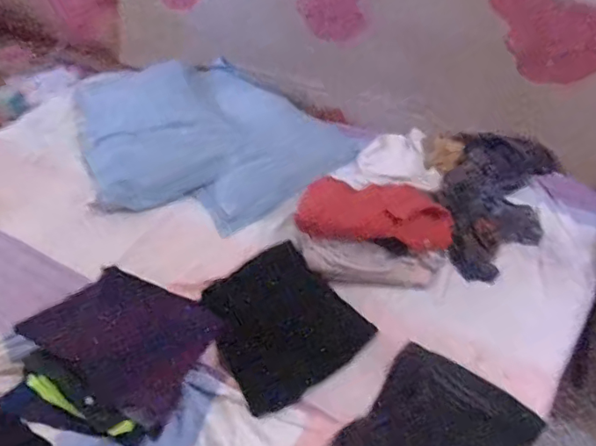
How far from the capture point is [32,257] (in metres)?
1.269

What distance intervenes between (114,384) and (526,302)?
0.834 m

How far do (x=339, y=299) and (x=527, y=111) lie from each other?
77.0cm

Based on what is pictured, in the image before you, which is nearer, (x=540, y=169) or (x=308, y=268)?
(x=308, y=268)

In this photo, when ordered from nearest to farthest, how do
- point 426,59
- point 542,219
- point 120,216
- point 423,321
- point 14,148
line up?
point 423,321, point 542,219, point 120,216, point 426,59, point 14,148

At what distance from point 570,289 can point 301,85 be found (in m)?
1.010

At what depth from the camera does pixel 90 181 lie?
1444 mm

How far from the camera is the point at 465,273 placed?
1.125 metres

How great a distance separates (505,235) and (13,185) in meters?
1.394

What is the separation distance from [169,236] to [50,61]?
1.477 m

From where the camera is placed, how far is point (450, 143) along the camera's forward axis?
136.4 centimetres

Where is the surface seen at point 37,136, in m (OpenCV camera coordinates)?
(-0.894, -0.297, 1.787)

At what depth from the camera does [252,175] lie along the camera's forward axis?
4.569 ft

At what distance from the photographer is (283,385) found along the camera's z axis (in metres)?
0.975

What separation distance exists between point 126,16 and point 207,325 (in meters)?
1.605

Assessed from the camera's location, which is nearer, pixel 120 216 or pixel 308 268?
pixel 308 268

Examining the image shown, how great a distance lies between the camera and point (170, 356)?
3.207ft

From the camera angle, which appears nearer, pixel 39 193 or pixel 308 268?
pixel 308 268

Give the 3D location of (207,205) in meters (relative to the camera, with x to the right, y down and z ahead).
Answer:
(-0.233, -0.044, 1.336)

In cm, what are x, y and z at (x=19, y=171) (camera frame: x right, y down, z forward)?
(-88.8, -16.4, 166.3)

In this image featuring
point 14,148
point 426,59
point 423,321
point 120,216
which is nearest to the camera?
point 423,321

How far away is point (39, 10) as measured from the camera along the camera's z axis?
2242mm

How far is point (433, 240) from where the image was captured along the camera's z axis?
113.5 centimetres
